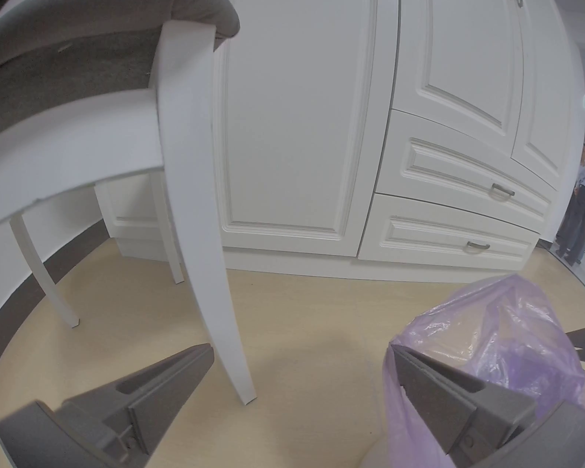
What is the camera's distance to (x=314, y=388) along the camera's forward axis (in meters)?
0.269

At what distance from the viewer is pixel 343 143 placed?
0.369m

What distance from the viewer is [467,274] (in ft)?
1.667

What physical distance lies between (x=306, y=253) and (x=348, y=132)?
12.17 inches

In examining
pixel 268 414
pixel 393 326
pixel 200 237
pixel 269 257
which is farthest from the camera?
pixel 269 257

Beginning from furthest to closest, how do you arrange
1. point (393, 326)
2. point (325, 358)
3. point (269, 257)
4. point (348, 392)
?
point (269, 257)
point (393, 326)
point (325, 358)
point (348, 392)

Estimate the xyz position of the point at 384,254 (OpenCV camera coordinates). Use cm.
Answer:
(25.0, 5.1, 48.4)

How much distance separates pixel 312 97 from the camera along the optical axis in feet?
1.089

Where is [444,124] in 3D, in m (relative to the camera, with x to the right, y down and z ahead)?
(0.327, -0.250, 0.321)

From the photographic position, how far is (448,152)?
346 mm

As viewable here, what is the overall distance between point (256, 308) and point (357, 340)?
0.796 feet

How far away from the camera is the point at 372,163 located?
1.255 ft

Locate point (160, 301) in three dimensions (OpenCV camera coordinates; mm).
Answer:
(-344, 165, 418)

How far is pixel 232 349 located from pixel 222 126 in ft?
1.320

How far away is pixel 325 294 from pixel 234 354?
0.353m

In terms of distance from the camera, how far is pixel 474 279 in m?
0.517

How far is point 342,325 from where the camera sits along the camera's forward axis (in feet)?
1.299

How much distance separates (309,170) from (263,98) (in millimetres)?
173

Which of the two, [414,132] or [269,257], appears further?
[269,257]

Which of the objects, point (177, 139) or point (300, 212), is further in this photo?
point (300, 212)

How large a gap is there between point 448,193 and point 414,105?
0.733ft

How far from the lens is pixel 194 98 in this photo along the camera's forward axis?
0.075 metres
